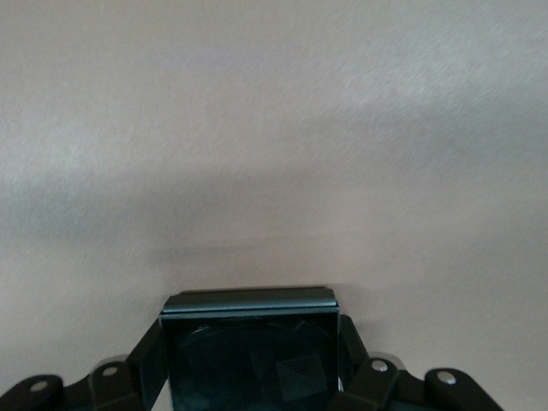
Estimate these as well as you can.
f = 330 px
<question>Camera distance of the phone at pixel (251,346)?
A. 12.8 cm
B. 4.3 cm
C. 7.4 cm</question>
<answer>A. 12.8 cm</answer>
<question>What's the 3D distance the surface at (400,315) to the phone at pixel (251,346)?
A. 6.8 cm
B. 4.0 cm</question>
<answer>A. 6.8 cm</answer>
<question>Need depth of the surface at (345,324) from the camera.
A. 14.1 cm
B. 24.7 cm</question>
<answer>A. 14.1 cm</answer>
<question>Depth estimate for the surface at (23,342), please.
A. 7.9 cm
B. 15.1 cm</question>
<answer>B. 15.1 cm</answer>
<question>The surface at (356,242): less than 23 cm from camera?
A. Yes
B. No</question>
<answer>A. Yes</answer>
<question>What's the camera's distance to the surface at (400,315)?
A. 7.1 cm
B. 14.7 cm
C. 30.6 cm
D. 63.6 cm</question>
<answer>B. 14.7 cm</answer>
